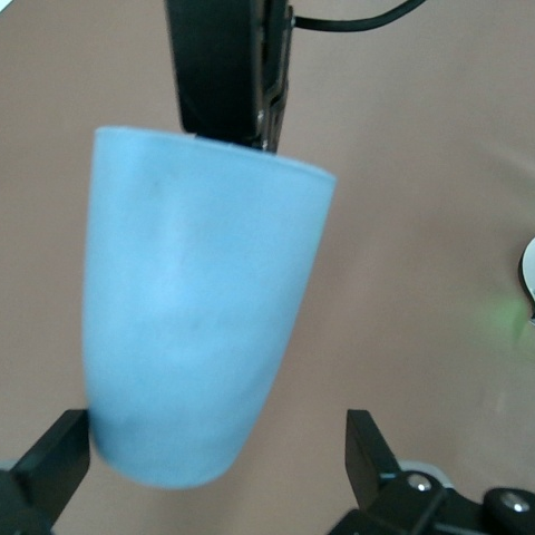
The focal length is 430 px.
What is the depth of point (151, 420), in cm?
13.2
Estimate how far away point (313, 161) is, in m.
0.690
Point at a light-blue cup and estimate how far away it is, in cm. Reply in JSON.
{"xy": [205, 227], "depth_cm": 11.3}
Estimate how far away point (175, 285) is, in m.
0.118
